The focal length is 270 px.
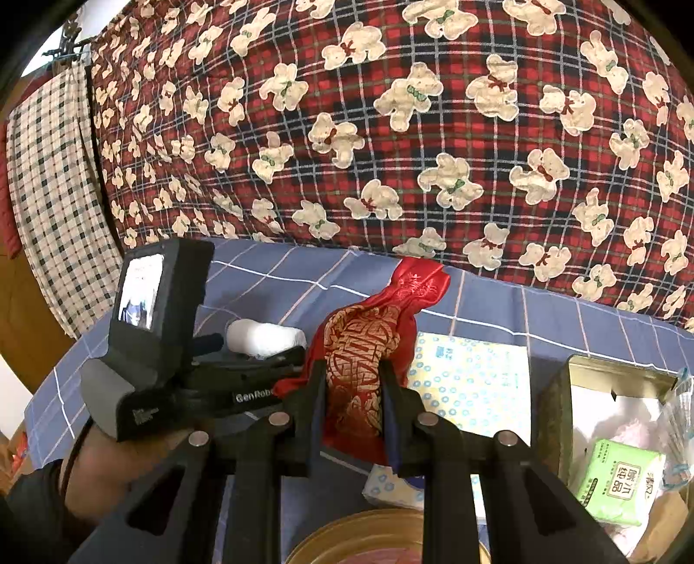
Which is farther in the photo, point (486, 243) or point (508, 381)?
point (486, 243)

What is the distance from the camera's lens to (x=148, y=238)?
638mm

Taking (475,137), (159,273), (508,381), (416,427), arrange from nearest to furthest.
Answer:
1. (416,427)
2. (159,273)
3. (508,381)
4. (475,137)

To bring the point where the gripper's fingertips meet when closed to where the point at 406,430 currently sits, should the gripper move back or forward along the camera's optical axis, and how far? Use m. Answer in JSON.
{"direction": "back", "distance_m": 0.054}

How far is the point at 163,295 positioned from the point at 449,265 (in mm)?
344

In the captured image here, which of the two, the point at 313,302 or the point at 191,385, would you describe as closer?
the point at 191,385

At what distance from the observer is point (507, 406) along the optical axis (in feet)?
0.448

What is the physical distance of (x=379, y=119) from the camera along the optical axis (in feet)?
0.815

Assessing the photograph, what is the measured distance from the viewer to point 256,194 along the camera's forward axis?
1.268 ft

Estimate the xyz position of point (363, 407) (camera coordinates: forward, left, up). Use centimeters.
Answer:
(10.2, -0.5, -4.4)

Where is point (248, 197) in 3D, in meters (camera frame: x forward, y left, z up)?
(0.400, 0.170, 0.170)

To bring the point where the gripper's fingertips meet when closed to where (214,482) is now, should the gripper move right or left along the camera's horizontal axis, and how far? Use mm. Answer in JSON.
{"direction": "left", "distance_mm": 40}

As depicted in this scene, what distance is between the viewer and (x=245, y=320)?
260 millimetres

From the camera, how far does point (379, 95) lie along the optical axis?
22.8cm

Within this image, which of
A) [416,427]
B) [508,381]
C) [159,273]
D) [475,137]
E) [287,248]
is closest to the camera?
[416,427]

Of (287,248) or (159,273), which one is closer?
(159,273)

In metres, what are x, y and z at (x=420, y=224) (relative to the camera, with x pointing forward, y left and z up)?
(0.328, -0.090, 0.097)

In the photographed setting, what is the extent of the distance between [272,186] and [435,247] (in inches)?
9.98

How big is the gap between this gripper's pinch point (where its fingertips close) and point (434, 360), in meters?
0.074

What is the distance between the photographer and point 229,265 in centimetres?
41.4

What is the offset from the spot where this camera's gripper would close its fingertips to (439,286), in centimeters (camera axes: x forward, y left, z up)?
(1.4, -4.9, 4.3)

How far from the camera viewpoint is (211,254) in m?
0.138

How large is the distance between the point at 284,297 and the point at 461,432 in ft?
0.938

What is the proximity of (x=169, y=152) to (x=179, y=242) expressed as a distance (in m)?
0.459

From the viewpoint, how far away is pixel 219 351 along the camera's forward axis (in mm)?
261

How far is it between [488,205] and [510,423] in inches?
9.72

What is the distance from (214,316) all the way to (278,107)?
283mm
